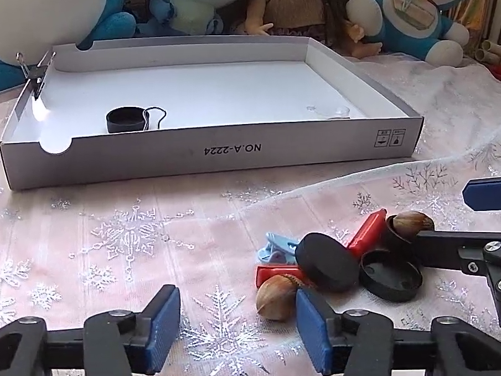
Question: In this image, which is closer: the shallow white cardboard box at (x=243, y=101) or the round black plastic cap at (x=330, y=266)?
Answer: the round black plastic cap

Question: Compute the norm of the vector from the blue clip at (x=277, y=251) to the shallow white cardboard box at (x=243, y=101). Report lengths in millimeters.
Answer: 204mm

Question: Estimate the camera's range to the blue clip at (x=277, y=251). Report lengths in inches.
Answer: 7.6in

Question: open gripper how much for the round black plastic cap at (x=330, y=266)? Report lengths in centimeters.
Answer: 3.3cm

